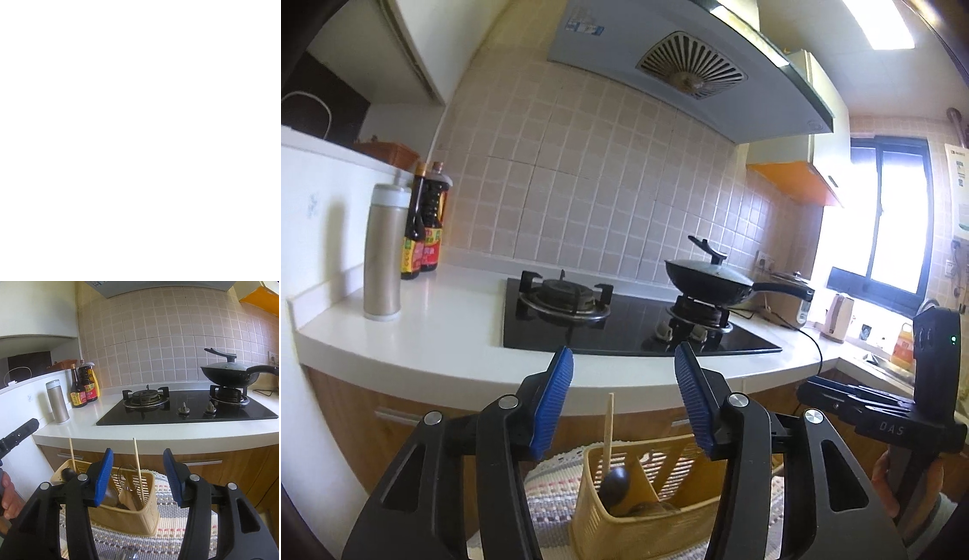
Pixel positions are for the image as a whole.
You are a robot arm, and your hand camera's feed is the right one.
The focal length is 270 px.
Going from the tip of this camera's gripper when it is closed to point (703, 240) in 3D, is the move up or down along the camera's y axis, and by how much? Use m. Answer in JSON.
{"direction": "up", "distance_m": 0.156}

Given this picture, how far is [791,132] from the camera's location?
717mm

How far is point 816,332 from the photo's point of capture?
113.2 cm

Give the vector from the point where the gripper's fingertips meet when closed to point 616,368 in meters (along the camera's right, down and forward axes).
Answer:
(-0.012, 0.088, 0.252)

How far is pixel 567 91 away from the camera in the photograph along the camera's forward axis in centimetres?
70.1

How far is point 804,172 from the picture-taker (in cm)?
87.3

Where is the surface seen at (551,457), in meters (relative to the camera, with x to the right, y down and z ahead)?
(-0.111, 0.260, 0.327)

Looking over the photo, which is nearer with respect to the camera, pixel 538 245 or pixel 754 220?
pixel 538 245

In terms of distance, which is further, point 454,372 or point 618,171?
point 618,171

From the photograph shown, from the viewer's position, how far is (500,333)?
1.255 ft

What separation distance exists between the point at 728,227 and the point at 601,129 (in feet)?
2.26

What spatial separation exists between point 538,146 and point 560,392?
0.83 m

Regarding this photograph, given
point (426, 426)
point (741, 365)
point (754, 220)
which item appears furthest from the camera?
point (754, 220)

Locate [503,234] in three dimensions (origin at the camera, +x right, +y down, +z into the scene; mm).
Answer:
(-378, -159, 756)

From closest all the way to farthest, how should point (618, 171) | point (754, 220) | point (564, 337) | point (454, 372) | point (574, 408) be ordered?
point (454, 372) < point (574, 408) < point (564, 337) < point (618, 171) < point (754, 220)

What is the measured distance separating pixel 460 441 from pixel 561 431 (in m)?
0.31

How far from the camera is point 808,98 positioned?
0.50 m

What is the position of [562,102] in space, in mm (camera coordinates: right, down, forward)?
(-205, -608, 708)

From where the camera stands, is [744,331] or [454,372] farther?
[744,331]

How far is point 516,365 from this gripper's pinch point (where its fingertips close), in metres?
0.24

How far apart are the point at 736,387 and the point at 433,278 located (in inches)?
28.29

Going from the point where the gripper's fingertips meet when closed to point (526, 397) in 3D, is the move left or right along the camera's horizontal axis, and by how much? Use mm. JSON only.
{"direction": "left", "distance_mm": 34}

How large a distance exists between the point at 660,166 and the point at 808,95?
1.990 ft

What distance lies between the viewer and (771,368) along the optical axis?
1.665 feet

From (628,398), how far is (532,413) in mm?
292

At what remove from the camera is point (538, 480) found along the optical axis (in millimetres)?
256

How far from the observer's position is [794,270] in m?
1.30
